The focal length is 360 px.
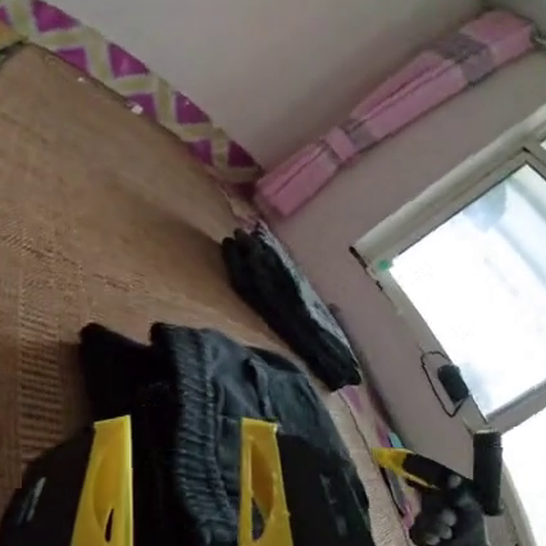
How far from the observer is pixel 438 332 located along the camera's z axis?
1.89 metres

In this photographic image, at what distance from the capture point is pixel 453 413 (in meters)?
1.61

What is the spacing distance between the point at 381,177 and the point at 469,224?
1.864ft

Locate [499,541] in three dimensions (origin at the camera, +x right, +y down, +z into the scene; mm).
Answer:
(1152, 1071, 1218)

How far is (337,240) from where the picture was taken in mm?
2196

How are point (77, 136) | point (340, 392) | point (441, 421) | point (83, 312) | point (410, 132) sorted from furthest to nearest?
point (410, 132)
point (441, 421)
point (340, 392)
point (77, 136)
point (83, 312)

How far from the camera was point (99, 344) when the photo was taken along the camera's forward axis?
29.7 centimetres

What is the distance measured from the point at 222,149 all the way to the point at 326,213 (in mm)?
754

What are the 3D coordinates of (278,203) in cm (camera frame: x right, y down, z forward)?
(4.4, -44.1, 236.3)

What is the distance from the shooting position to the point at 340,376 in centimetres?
94.3

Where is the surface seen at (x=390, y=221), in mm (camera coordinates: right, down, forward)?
(660, -321, 2105)

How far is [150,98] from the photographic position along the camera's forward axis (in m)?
1.96

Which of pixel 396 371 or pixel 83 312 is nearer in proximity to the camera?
pixel 83 312

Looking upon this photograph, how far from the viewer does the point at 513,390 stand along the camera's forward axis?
5.279ft

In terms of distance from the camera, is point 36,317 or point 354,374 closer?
point 36,317

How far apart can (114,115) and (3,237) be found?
116.8cm

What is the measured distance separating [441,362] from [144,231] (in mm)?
1619

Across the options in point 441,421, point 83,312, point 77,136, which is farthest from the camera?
point 441,421

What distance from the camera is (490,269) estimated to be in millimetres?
1914

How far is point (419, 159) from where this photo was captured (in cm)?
216.0

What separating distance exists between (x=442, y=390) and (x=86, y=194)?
172.8 cm

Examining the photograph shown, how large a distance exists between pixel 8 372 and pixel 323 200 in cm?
224.5

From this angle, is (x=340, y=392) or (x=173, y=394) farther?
(x=340, y=392)
